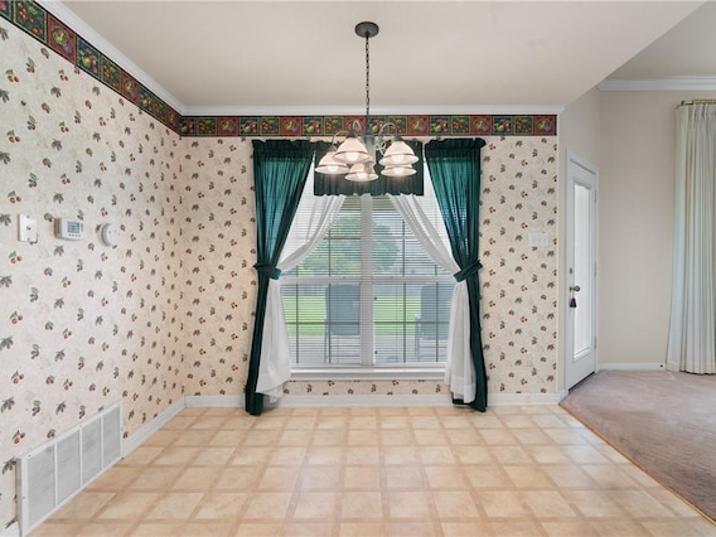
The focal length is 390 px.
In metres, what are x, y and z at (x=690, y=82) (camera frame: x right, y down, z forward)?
(3.49, -1.95, 4.04)

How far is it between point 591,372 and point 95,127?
4.77 meters

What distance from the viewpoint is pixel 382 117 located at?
3488mm

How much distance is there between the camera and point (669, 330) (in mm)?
4115

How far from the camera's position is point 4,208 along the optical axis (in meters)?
1.81

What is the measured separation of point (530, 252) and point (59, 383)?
3.47 m

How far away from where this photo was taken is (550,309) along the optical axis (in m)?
3.46

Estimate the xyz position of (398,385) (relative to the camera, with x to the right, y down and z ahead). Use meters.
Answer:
(0.37, 1.05, 3.52)

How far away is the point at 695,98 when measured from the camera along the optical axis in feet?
13.4

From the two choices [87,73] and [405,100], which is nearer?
[87,73]

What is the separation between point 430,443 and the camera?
2786mm

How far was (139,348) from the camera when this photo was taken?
2.89 m

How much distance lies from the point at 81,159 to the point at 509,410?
11.8 ft

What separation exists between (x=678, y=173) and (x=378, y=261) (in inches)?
133

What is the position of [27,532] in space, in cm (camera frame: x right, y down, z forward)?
(-157, 126, 192)

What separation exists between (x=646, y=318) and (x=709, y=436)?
172cm

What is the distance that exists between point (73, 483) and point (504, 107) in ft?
13.2

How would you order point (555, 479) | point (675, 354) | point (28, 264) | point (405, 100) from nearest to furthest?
point (28, 264)
point (555, 479)
point (405, 100)
point (675, 354)

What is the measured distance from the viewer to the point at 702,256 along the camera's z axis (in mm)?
3946

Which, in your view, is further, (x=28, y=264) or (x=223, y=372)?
(x=223, y=372)

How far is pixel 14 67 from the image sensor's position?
6.16 feet

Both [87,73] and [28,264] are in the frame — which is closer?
[28,264]

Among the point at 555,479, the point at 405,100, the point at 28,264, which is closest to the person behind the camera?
the point at 28,264
